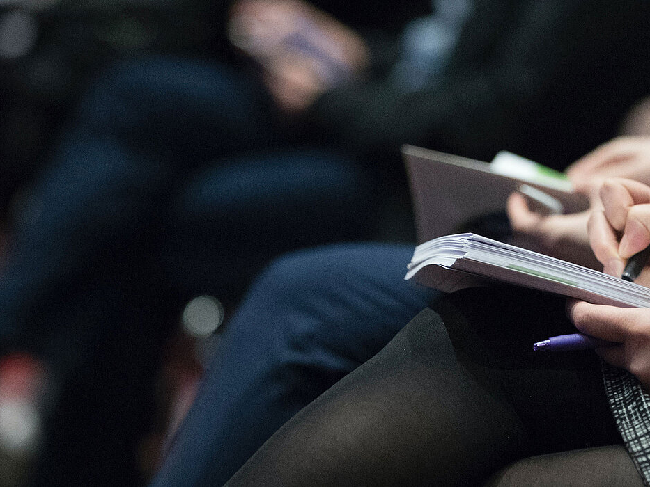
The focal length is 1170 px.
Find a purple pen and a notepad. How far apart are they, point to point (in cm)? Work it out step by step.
Purple pen: pixel (570, 343), depth ≈ 56.4 cm
Notepad: pixel (541, 274), depth ≈ 52.7 cm
Difference across the image ≈ 3.8 cm
Depth difference = 56.4 - 52.7 = 3.7 cm
Straight-line distance = √(difference across the image² + depth difference²) = √(3.8² + 3.7²) = 5.3 cm
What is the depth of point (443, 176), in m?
0.719
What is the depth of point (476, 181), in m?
0.723
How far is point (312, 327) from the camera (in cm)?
70.0
